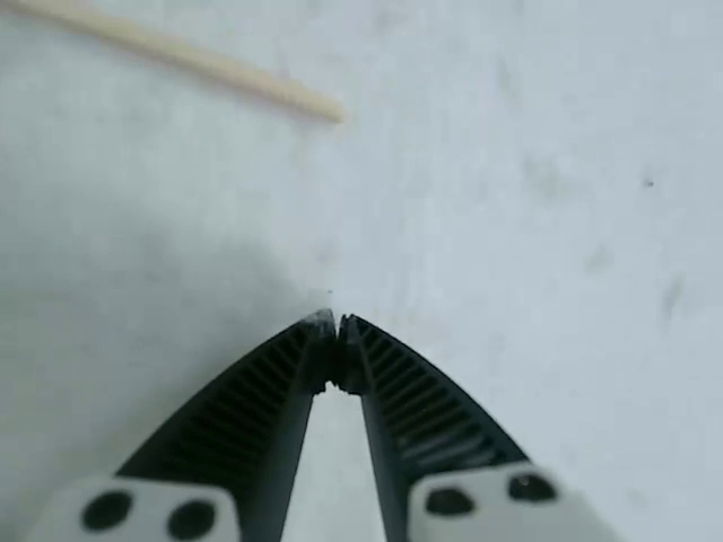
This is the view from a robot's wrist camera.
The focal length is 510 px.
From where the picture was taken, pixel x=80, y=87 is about 5.3 in away.
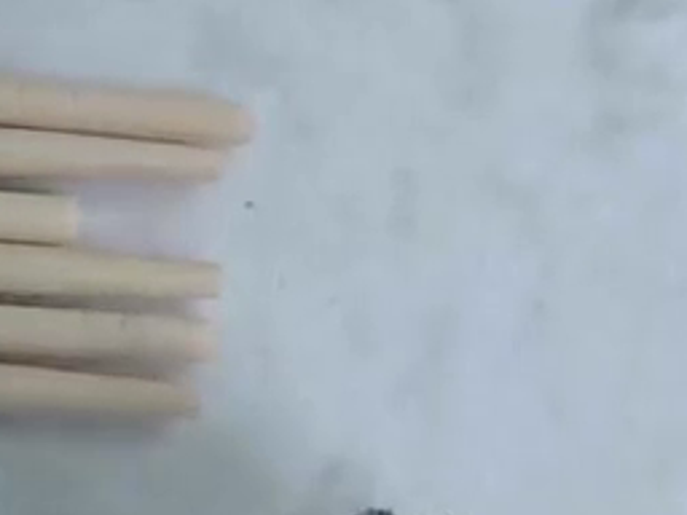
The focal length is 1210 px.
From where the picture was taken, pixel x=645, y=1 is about 6.7 in away.
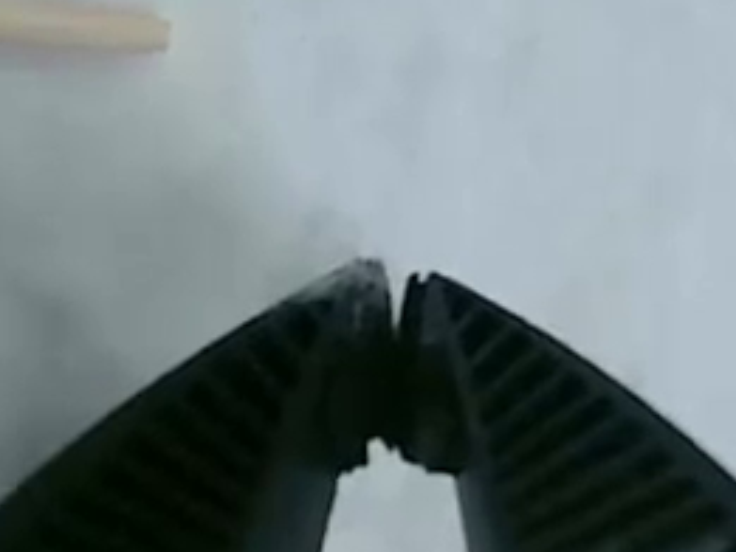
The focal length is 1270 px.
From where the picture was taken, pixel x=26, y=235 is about 5.4 in away.
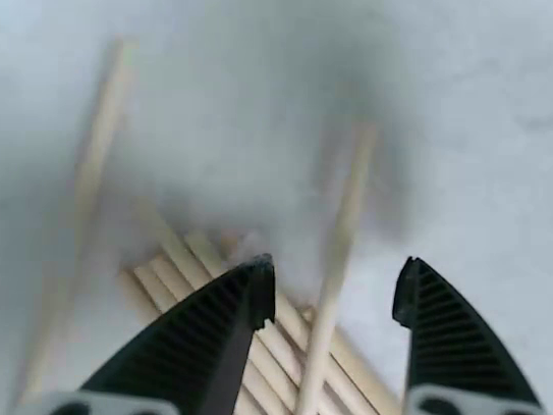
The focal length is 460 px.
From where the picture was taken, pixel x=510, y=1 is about 5.2 in away.
